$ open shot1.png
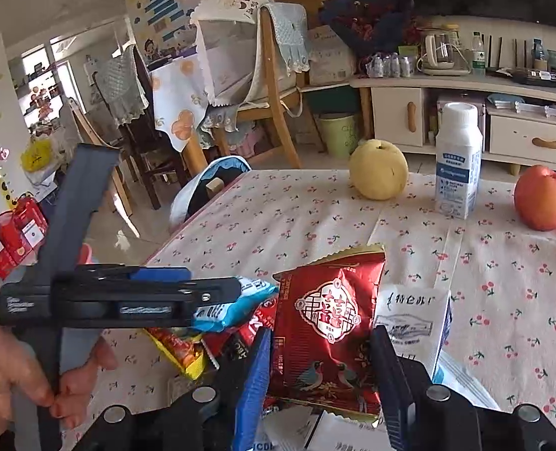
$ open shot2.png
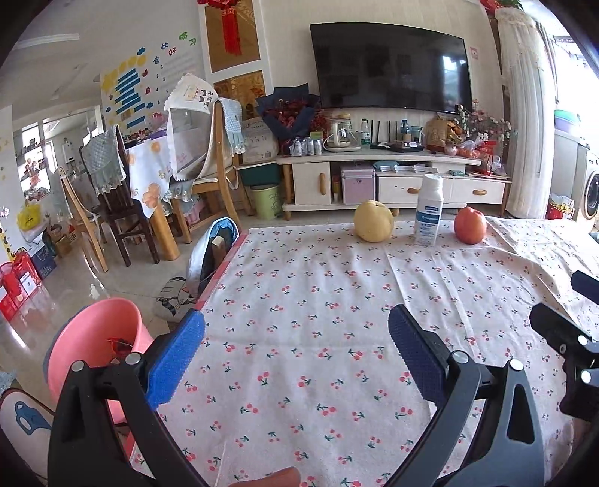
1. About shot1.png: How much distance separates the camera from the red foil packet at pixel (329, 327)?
110 millimeters
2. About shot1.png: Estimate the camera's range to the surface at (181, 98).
1336 millimeters
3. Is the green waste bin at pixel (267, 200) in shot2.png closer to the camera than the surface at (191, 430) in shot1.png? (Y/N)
N
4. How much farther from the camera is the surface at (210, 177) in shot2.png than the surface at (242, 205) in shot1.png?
819 millimeters
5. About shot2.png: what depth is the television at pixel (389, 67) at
1152 millimeters
